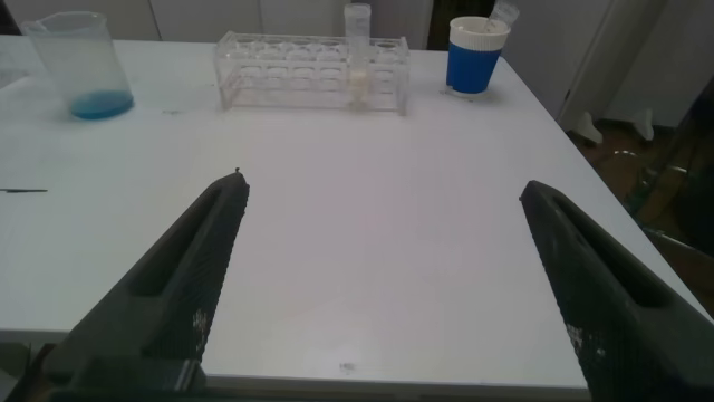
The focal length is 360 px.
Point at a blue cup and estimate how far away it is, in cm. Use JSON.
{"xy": [476, 42], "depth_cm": 45.5}
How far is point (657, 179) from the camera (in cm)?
99.7
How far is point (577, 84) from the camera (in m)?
1.46
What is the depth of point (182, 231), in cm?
9.2
